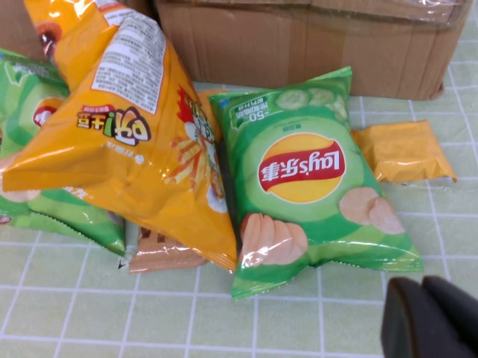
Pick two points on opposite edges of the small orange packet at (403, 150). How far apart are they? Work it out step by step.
Physical span ~ 5.5 cm
Edges: (401, 122), (406, 181)
Apparent span = sqrt((406 - 401)**2 + (181 - 122)**2) = 59 px
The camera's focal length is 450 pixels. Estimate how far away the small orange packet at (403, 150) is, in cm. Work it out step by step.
Depth = focal length * physical span / apparent span = 450 * 5.5 / 59 = 41.9 cm
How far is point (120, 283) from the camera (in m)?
0.36
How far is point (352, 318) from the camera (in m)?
0.33
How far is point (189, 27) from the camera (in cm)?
44.4
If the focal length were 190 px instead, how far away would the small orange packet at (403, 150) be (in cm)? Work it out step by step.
Depth = focal length * physical span / apparent span = 190 * 5.5 / 59 = 17.7 cm
